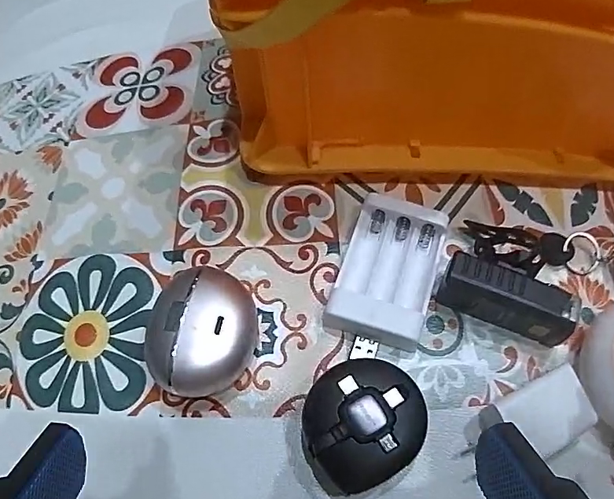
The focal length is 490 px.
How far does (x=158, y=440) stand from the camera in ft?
0.700

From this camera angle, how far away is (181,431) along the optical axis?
216 millimetres

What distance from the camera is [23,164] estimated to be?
310mm

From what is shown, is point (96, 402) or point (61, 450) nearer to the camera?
point (61, 450)

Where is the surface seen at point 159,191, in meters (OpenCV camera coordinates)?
(-0.091, -0.037, 0.288)

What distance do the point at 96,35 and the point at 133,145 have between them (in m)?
0.170

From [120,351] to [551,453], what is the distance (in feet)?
0.716

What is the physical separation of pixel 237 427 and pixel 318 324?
0.065 metres

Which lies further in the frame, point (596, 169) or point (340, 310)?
point (596, 169)

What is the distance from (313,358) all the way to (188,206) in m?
0.118

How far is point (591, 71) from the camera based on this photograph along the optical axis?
208mm

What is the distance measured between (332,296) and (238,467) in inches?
3.66

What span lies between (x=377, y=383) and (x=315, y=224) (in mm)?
104

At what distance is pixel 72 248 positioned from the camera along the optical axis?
0.271 metres

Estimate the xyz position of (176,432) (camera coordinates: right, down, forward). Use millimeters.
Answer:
(-63, 88, 215)

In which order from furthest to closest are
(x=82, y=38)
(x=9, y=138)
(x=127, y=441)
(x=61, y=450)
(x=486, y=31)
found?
(x=82, y=38) → (x=9, y=138) → (x=127, y=441) → (x=486, y=31) → (x=61, y=450)

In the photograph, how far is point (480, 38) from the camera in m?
0.196

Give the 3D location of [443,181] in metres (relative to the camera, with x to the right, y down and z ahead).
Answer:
(0.083, -0.042, 0.283)

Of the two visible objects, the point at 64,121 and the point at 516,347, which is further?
the point at 64,121

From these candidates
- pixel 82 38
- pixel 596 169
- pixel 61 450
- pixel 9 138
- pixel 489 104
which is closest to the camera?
pixel 61 450

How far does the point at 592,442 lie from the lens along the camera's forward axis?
0.664ft

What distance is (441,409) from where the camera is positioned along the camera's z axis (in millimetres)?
217

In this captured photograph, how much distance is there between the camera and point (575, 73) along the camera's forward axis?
21.1cm
